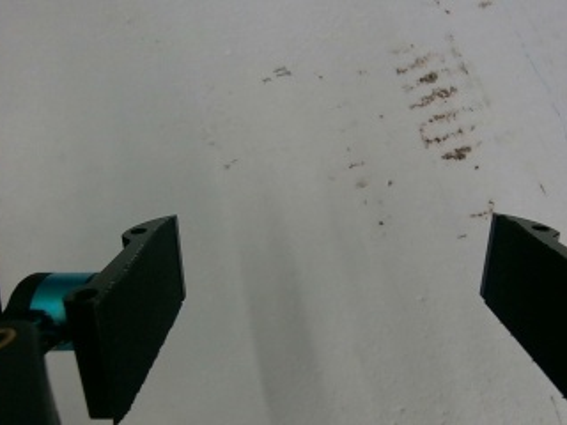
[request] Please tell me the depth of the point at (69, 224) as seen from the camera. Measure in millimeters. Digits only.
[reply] 194
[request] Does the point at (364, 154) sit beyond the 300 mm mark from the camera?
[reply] No
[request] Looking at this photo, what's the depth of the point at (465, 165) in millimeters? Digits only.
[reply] 199
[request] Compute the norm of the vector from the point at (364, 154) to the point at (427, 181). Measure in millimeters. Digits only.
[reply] 36
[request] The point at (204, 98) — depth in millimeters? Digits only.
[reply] 207
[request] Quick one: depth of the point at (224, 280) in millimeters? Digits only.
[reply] 188
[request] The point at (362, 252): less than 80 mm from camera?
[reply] No
